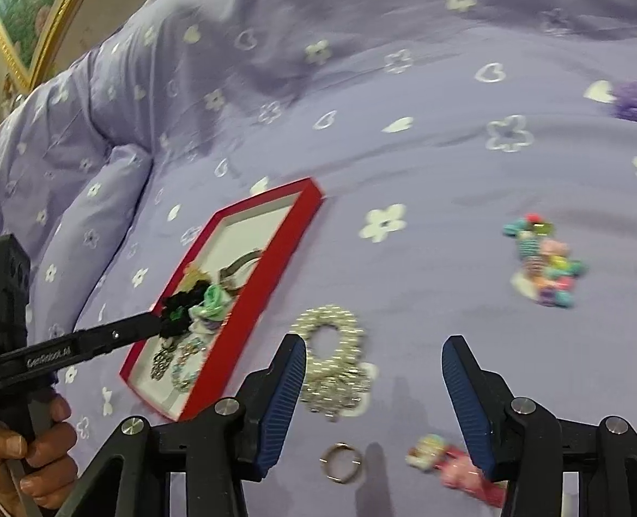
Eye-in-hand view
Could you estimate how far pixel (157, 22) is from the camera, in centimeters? 53.8
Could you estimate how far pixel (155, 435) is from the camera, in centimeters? 7.3
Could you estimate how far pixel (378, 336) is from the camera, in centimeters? 22.2
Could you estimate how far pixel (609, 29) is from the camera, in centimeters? 22.7
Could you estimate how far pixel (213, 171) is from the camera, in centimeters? 62.8
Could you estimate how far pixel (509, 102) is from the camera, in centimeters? 29.3
